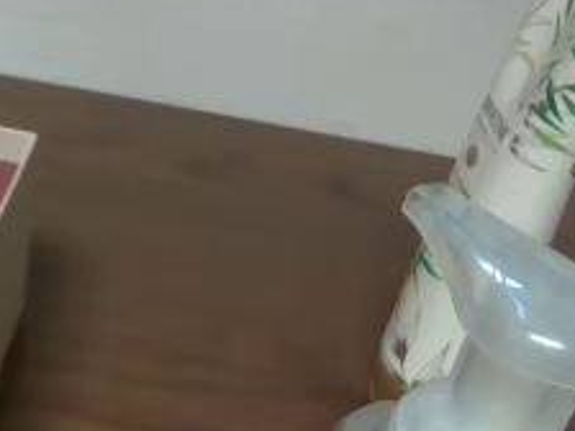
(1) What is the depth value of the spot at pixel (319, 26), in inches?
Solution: 23 inches
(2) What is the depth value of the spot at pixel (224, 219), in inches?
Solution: 19 inches
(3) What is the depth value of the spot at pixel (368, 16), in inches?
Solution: 23 inches
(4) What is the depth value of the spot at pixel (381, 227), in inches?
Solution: 21 inches
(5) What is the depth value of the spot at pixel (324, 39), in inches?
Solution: 23 inches
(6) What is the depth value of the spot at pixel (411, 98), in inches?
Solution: 24 inches
